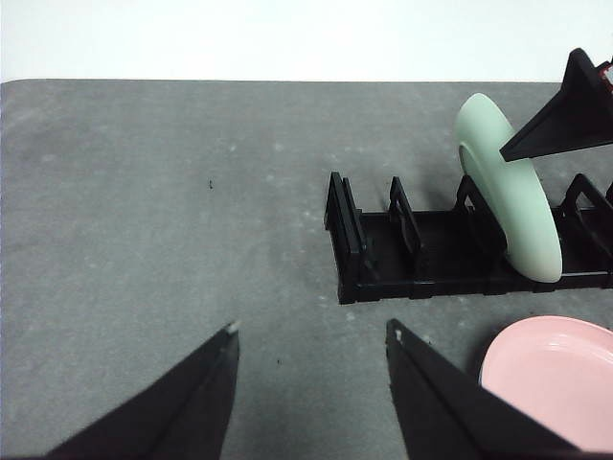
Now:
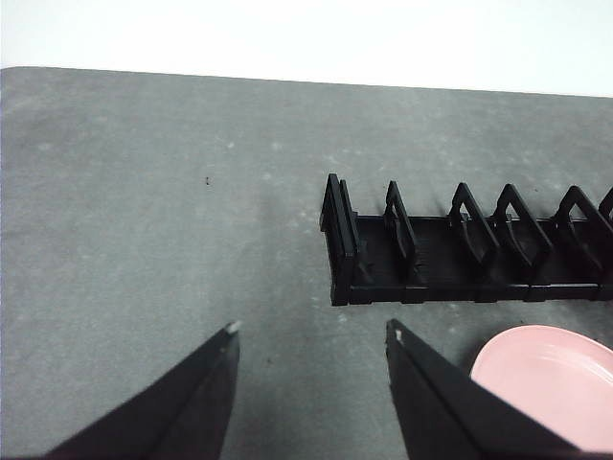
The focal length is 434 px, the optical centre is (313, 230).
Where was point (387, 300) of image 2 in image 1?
[395, 296]
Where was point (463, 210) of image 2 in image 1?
[467, 203]
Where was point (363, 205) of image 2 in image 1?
[367, 202]
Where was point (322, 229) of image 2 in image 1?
[327, 228]
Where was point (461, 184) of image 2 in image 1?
[464, 177]
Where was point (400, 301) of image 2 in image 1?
[408, 297]
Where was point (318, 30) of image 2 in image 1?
[315, 29]
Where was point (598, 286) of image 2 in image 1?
[608, 273]
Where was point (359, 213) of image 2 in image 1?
[364, 210]
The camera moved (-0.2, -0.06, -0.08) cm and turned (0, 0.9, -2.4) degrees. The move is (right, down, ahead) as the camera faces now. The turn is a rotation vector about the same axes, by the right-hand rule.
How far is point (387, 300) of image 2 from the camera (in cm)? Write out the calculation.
In image 1: (395, 296)
Lens distortion: small
Corrected for the turn = (395, 296) rotated by (0, -0.9, 2.4) degrees = (385, 299)
Disparity in x = 385 - 387 = -2 px, too small to triangulate
Estimated depth ~ 44.9 cm
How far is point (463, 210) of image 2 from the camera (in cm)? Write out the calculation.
In image 1: (467, 203)
Lens distortion: small
Corrected for the turn = (467, 203) rotated by (0, -0.9, 2.4) degrees = (460, 209)
Disparity in x = 460 - 463 = -3 px, too small to triangulate
Estimated depth ~ 53.0 cm
